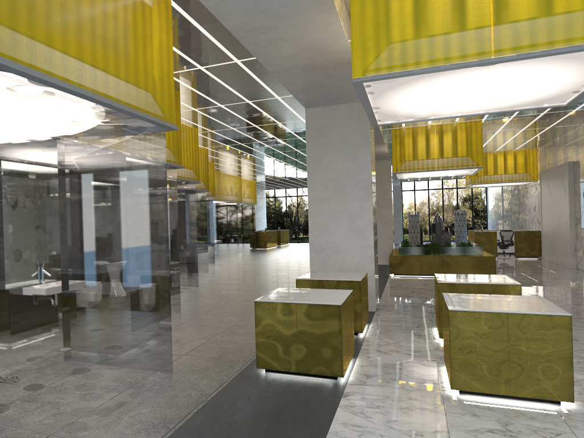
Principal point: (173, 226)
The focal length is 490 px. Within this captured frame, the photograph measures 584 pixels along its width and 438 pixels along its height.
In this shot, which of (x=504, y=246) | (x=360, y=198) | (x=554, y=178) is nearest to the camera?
(x=360, y=198)

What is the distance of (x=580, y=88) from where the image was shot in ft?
23.0

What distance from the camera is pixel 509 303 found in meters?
6.66

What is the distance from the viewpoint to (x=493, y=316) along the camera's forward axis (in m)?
6.15

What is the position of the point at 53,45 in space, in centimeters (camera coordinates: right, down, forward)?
(-126, -190, 513)

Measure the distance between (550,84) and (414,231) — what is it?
15.7 m

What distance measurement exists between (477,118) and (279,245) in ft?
98.6

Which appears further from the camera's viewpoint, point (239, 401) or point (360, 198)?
point (360, 198)

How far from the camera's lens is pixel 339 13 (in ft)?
23.6

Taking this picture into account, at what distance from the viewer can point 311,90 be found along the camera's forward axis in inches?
444

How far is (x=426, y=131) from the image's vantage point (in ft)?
61.6

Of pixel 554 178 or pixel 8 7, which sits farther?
pixel 554 178

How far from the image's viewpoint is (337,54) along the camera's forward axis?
29.0 ft

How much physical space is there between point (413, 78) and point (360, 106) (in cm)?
653

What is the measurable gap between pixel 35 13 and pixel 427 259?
1855cm

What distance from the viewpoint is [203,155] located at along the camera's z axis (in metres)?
22.7

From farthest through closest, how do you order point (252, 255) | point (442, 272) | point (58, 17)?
point (252, 255)
point (442, 272)
point (58, 17)

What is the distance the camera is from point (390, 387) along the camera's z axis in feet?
22.3

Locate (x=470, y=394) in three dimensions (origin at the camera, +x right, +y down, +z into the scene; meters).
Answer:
(3.88, 2.21, 6.37)

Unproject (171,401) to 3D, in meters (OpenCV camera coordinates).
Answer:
(-0.03, 2.33, 6.47)

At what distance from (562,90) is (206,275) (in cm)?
1602

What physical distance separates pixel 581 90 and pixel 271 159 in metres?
20.8
